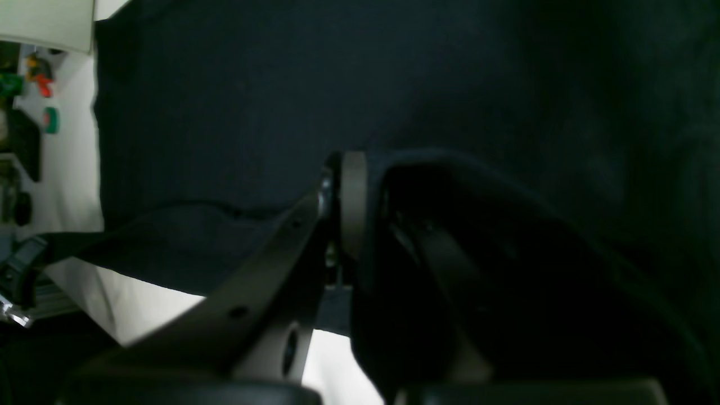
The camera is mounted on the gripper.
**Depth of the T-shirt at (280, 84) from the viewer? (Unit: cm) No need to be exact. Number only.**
24

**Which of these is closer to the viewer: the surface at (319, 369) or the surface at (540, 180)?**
surface at (540, 180)

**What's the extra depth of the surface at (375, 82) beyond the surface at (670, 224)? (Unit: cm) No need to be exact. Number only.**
8

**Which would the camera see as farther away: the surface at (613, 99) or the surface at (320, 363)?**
surface at (320, 363)

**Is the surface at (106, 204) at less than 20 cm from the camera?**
No

